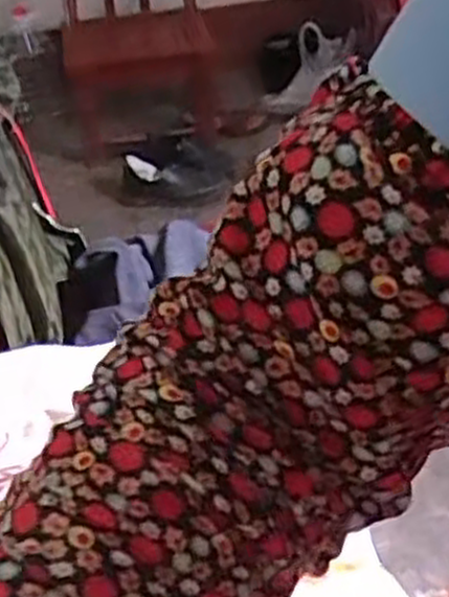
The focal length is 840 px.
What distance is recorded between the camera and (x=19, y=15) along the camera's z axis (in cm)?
271.1

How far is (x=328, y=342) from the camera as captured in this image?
9.84 inches

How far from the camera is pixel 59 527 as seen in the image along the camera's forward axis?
9.26 inches

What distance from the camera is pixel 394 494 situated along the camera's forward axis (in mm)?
292

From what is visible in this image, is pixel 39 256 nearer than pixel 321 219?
No

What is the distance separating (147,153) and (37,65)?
26.29 inches

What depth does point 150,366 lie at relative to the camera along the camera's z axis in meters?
0.266

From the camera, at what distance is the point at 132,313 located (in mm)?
1138

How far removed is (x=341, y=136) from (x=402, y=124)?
0.018 m

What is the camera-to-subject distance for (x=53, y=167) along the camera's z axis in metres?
2.595

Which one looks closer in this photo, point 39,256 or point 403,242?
point 403,242

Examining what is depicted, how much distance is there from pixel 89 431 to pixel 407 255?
10.7cm

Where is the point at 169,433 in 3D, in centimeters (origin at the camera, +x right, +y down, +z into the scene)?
(-1.7, 4.1, 25.4)

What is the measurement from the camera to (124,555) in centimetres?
23.2

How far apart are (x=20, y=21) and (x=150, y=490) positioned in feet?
8.897

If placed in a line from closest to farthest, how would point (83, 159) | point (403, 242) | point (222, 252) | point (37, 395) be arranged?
point (403, 242) → point (222, 252) → point (37, 395) → point (83, 159)

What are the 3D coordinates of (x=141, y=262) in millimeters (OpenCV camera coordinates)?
(-119, -51, 1199)

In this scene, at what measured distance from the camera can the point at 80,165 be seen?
265.4 centimetres

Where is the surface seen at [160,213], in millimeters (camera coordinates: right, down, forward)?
(-177, -233, 2309)

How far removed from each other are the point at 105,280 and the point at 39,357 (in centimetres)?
25.4

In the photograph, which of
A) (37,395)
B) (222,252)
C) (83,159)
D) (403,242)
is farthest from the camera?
(83,159)

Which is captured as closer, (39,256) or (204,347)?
(204,347)

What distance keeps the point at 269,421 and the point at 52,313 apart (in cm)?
81.0
